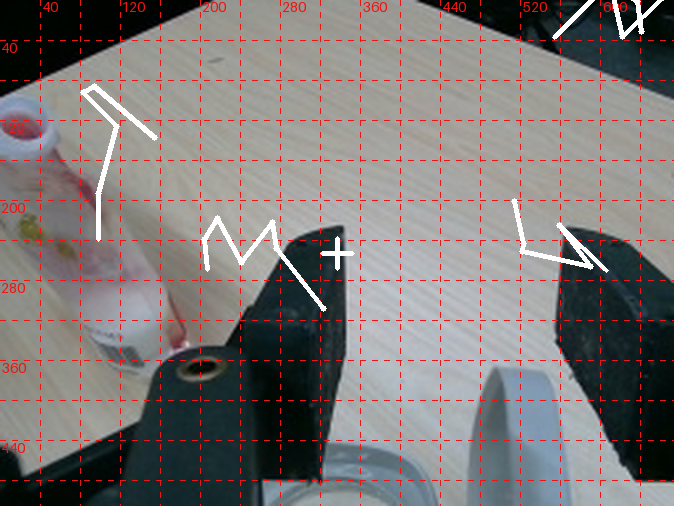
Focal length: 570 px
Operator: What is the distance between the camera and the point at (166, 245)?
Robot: 419mm
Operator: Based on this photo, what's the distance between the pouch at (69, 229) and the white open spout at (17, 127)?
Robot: 60mm
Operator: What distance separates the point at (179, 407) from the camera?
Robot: 64mm
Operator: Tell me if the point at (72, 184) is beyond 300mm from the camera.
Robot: no
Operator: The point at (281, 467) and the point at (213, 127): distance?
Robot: 456mm
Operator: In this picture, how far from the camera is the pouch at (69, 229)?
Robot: 250mm
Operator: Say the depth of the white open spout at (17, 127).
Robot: 200mm
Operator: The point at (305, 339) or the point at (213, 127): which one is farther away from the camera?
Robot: the point at (213, 127)
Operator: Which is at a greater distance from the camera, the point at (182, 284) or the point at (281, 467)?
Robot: the point at (182, 284)
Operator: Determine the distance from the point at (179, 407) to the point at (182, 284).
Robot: 342mm
